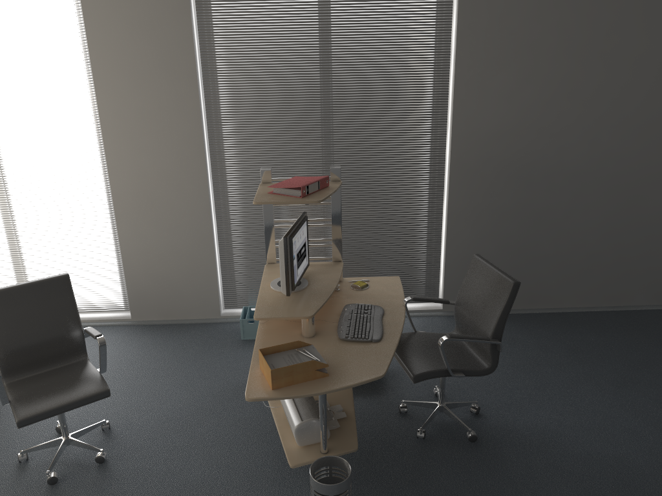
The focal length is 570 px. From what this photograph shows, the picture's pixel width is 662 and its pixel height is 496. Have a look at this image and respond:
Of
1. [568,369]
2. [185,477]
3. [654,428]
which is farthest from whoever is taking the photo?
[568,369]

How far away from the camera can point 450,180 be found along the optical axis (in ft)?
15.6

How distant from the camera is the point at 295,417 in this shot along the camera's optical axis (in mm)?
3156

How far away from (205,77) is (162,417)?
8.43 feet

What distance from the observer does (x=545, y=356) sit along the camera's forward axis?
449cm

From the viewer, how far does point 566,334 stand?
4.81m

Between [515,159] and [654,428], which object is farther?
[515,159]

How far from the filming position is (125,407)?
157 inches

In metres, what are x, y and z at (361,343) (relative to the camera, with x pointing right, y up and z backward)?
(0.18, -0.55, -3.29)

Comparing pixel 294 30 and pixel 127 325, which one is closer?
pixel 294 30

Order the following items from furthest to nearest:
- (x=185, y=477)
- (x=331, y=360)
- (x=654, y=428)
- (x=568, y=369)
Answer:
1. (x=568, y=369)
2. (x=654, y=428)
3. (x=185, y=477)
4. (x=331, y=360)

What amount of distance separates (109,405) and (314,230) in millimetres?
2112

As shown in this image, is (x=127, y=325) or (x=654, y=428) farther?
(x=127, y=325)

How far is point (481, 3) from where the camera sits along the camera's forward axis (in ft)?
14.1

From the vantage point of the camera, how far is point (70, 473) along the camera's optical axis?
3393 millimetres

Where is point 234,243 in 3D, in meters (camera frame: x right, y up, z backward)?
(-0.84, 0.04, -4.99)

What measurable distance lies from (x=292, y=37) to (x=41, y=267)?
2.93m

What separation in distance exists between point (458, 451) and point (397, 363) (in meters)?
1.04

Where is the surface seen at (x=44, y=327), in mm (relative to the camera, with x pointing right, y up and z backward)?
(-1729, -481, -3457)

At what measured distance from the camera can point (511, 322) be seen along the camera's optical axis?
16.5ft

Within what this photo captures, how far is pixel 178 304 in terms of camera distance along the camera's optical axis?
16.7 ft

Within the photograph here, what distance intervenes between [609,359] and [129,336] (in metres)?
3.93

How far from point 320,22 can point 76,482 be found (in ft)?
11.7
